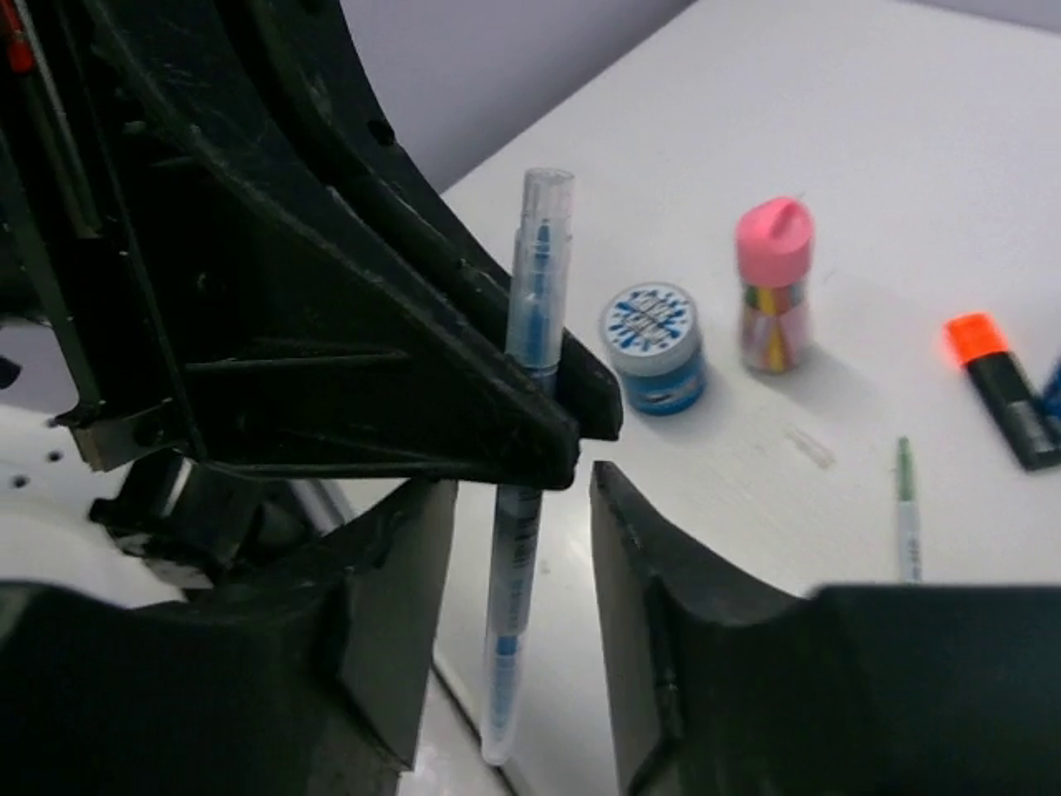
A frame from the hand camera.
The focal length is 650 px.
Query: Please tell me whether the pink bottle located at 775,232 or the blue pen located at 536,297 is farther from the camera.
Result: pink bottle
